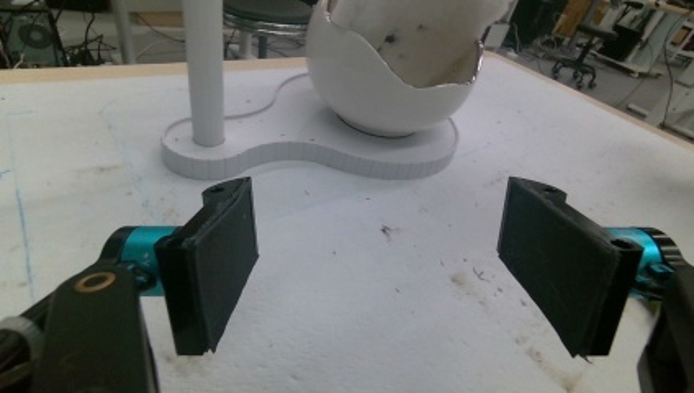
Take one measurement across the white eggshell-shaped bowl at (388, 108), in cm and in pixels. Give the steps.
Physical size ≈ 12.2 cm
Edge pixels: (306, 55), (466, 98)
Size in pixels = √((466 - 306)² + (98 - 55)²) = 166 px
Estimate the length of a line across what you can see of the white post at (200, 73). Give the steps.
Physical size ≈ 1.9 cm
Edge pixels: (188, 74), (221, 72)
Size in pixels = √((221 - 188)² + (74 - 72)²) = 33 px
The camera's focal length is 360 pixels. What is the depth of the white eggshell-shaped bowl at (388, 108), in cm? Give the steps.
Depth = focal length × physical size / size in pixels = 360 × 12.2 / 166 = 26.5 cm
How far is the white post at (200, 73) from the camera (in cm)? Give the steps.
Depth = focal length × physical size / size in pixels = 360 × 1.9 / 33 = 20.7 cm
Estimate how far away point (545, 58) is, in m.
3.555
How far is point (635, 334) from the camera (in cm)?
20.0
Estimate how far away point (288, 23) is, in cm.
99.8
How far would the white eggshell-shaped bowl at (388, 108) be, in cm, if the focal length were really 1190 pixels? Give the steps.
Depth = focal length × physical size / size in pixels = 1190 × 12.2 / 166 = 87.5 cm
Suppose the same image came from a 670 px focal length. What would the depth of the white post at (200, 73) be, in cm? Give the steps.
Depth = focal length × physical size / size in pixels = 670 × 1.9 / 33 = 38.6 cm
